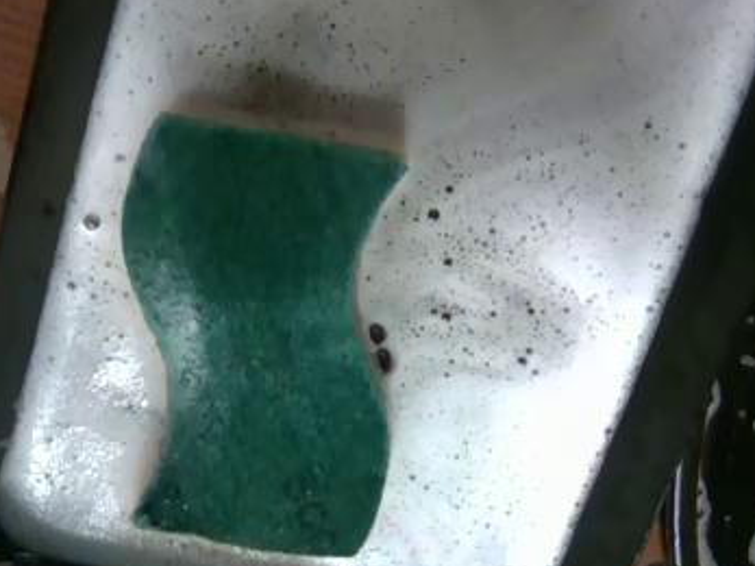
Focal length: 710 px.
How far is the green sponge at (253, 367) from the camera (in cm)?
19.2
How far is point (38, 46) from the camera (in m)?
0.178
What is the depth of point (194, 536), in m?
0.218
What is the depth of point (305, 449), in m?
0.196
